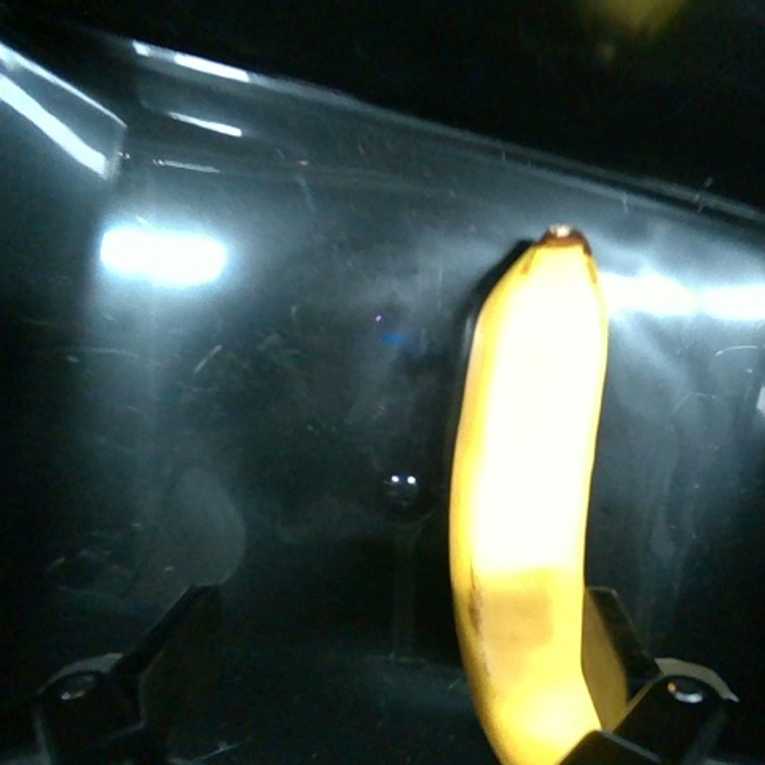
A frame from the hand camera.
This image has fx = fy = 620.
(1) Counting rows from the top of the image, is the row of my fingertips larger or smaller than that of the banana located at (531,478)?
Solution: larger
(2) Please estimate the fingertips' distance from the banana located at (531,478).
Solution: 2.1 inches
